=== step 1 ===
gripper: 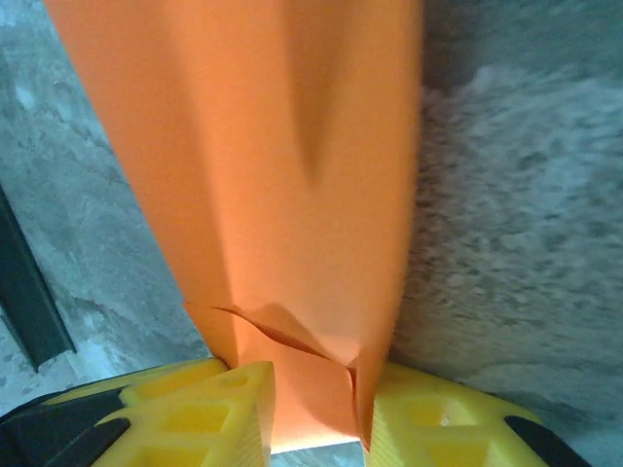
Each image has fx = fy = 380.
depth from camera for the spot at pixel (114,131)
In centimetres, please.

11.4

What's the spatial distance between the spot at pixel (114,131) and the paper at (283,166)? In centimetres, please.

6.5

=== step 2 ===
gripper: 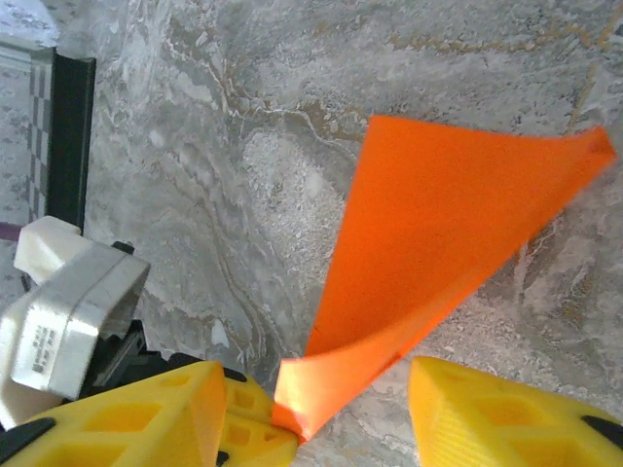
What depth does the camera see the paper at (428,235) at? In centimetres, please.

13.9

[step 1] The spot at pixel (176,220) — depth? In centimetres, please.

11.6

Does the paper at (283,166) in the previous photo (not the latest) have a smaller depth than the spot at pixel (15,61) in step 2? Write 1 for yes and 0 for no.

1

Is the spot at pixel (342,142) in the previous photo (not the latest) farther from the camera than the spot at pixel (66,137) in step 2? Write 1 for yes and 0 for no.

0

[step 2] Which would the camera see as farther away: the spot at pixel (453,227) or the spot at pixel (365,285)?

spot at pixel (365,285)

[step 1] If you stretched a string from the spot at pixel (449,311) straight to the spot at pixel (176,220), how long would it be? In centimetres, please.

8.3

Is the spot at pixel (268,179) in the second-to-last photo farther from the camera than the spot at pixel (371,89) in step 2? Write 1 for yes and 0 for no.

0

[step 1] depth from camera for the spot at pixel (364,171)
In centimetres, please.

7.0

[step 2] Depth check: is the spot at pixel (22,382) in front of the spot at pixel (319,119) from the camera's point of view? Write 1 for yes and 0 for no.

1

